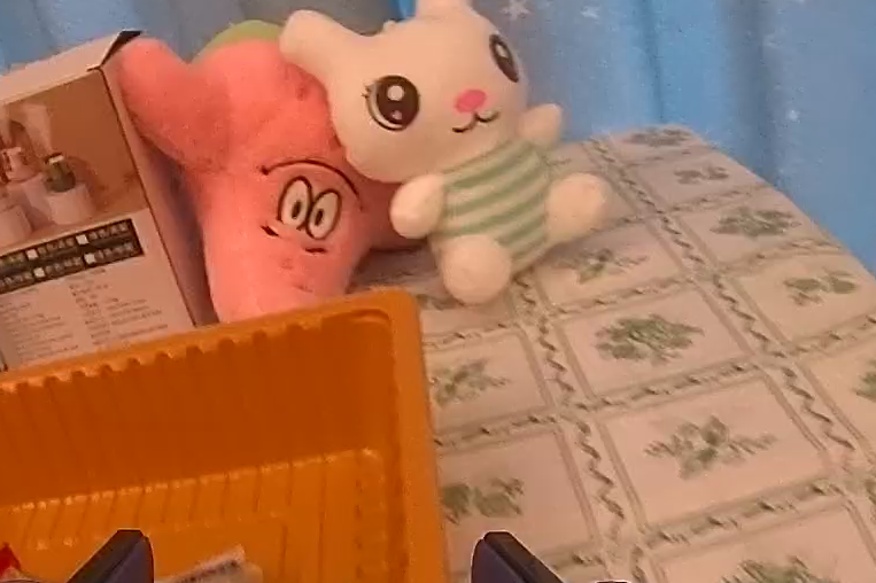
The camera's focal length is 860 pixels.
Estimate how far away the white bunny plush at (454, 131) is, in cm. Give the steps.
Physical size ≈ 15.6 cm
Opposite edges: (386, 25), (535, 258)
Size in pixels = √((535 − 386)² + (258 − 25)²) = 277 px
Depth = focal length × physical size ÷ size in pixels = 860 × 15.6 ÷ 277 = 48.4 cm
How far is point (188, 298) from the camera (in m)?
0.533
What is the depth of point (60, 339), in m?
0.541
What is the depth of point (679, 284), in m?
0.442
